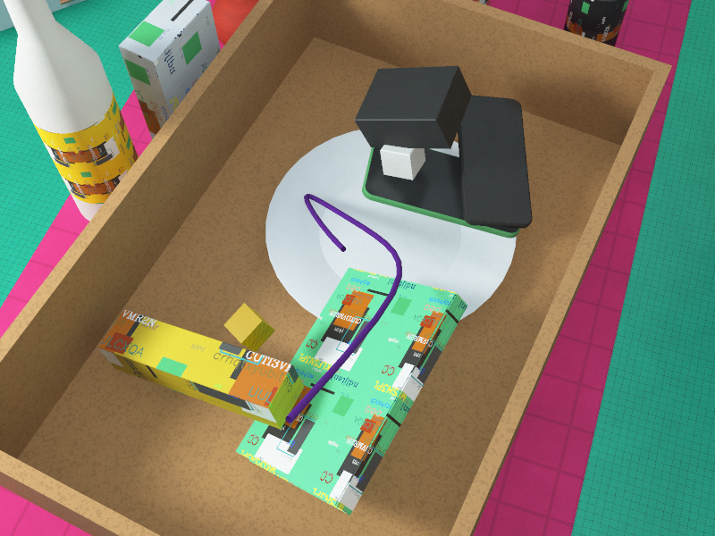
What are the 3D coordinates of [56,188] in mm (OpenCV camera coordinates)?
(-691, -184, 2054)

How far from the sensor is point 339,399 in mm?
738

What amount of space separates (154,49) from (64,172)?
0.145m

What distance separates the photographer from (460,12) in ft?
2.952

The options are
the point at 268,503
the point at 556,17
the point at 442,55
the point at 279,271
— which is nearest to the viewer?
the point at 268,503

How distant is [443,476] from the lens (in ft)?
2.539

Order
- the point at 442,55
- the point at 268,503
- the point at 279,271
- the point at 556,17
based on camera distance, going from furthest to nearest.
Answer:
the point at 556,17 > the point at 442,55 > the point at 279,271 > the point at 268,503

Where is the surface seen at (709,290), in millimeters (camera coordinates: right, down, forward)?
(738, 48, 1876)

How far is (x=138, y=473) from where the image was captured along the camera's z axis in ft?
2.567

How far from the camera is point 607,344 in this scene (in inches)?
32.91

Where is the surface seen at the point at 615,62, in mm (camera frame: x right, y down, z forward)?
(248, -198, 859)

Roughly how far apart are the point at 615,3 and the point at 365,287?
410mm

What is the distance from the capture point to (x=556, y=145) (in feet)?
3.118

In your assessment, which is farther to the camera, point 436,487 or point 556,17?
point 556,17

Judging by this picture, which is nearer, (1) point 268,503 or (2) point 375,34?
(1) point 268,503

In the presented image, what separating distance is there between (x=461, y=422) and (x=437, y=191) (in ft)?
0.737

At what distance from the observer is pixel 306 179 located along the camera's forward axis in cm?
91.9

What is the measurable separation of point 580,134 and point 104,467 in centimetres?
58.6

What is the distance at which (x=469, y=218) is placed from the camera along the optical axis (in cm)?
85.1

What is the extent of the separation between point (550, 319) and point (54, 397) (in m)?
0.446

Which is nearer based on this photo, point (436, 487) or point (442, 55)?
point (436, 487)

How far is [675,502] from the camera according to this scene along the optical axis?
1.657 meters

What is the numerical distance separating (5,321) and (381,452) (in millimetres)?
405
